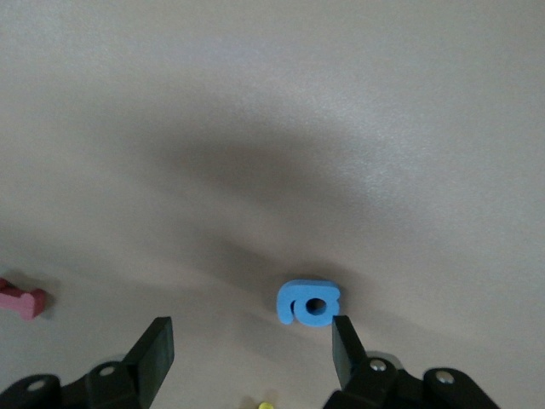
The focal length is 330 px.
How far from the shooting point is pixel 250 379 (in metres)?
0.190

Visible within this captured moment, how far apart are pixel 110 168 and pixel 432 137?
16.5cm

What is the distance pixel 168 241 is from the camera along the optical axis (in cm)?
17.9

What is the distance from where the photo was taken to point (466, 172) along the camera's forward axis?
162 mm

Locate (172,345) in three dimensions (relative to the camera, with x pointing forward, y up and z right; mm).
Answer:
(152, -65, -47)

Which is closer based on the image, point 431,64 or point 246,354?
point 431,64

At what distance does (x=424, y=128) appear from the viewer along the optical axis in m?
0.159

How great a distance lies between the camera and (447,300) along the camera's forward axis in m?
0.174

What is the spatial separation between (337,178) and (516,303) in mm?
115

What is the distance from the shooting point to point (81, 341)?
19.4 cm

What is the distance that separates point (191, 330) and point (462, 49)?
0.657ft

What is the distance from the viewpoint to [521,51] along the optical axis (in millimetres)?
151

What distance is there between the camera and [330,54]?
0.156 meters

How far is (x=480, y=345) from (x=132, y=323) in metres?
0.194

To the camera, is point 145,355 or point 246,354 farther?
point 246,354

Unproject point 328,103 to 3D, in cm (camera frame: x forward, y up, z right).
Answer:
(16.1, 5.0, 2.6)

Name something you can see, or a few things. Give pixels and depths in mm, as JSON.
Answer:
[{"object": "blue letter", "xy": [311, 302], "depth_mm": 178}]

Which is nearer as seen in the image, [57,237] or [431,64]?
[431,64]
